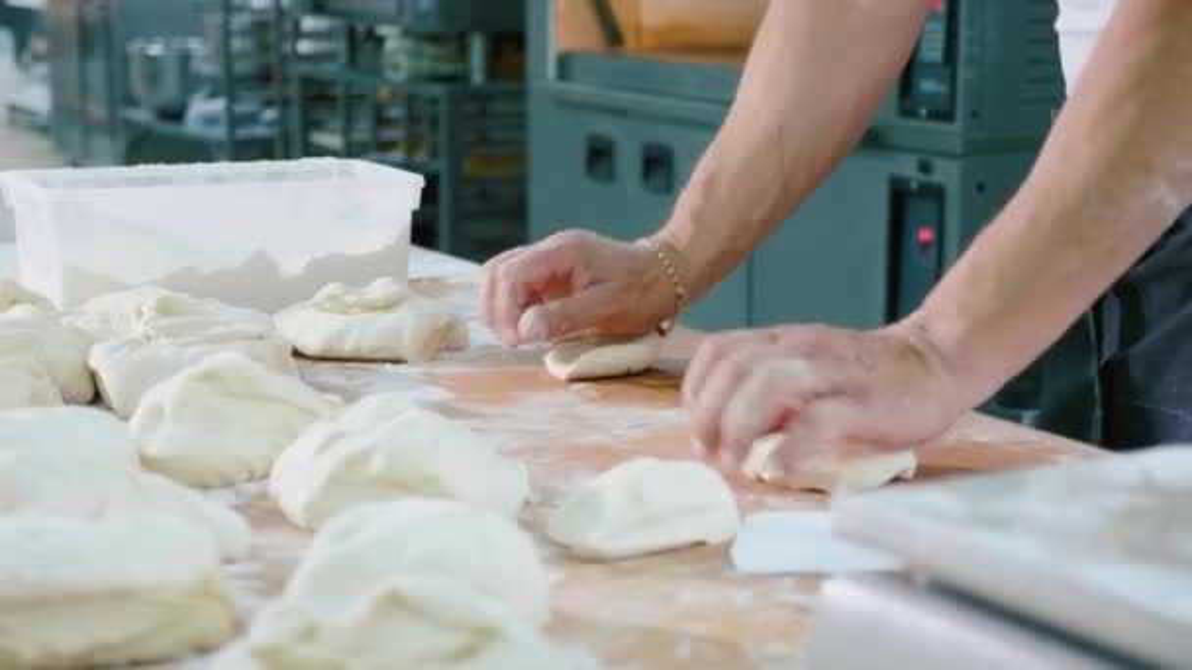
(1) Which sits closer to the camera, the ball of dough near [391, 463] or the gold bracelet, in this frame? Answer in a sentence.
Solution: Depth-wise, of the ball of dough near [391, 463] and the gold bracelet, the nearer is the ball of dough.
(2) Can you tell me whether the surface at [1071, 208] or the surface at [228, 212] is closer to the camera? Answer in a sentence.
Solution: Comparing how far the surface at [1071, 208] and the surface at [228, 212] are from the camera, the nearer is the surface at [1071, 208].
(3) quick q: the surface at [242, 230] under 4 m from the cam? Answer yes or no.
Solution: yes
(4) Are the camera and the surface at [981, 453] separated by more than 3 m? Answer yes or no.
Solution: no
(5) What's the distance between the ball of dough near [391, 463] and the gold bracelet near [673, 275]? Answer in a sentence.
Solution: The actual distance between the ball of dough near [391, 463] and the gold bracelet near [673, 275] is close to 0.41 m.
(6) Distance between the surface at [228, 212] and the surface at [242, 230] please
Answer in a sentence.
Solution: The estimated distance from the surface at [242, 230] to the surface at [228, 212] is 0.02 m.
